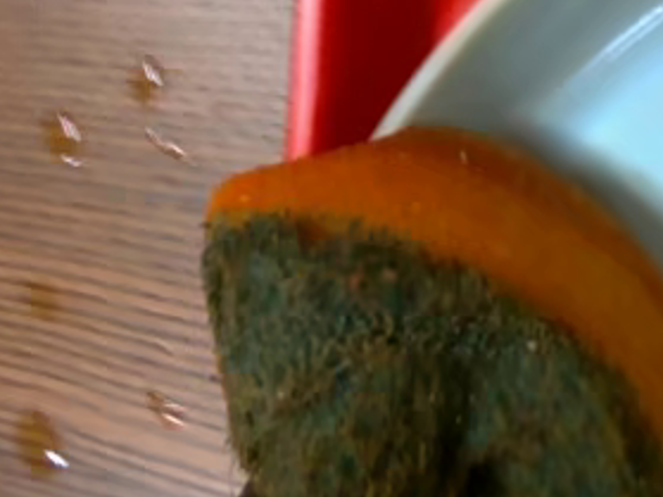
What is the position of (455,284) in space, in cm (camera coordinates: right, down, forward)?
(1.1, 0.3, 7.1)

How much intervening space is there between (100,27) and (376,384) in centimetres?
8.5

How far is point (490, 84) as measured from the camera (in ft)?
0.295

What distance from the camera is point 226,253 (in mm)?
75

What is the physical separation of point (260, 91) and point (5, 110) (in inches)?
2.01

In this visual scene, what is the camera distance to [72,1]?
12.6cm

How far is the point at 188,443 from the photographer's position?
5.27 inches

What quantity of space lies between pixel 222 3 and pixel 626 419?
80 mm

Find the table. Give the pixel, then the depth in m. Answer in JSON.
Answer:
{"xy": [51, 376], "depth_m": 0.143}

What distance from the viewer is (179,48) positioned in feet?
0.393

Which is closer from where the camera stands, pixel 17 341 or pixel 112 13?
pixel 112 13

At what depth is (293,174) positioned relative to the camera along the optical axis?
7.7cm

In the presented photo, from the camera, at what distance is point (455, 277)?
71mm

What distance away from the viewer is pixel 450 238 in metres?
0.072

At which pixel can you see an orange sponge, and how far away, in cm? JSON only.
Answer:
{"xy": [455, 355], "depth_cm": 7.1}

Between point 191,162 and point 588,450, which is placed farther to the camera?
point 191,162

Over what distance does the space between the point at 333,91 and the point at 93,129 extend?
2.10 inches

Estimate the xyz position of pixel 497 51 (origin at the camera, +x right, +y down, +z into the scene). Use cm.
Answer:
(1.9, -2.3, 8.7)

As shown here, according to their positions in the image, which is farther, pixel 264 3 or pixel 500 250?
pixel 264 3
